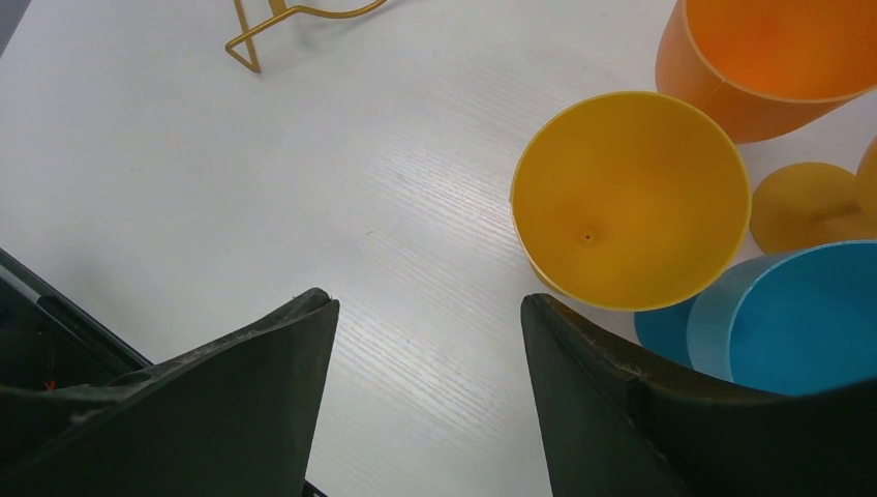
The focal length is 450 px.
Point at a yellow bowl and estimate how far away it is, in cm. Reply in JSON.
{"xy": [631, 204], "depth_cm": 21.2}
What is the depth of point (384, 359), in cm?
34.5
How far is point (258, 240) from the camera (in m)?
0.378
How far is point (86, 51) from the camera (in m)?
0.437
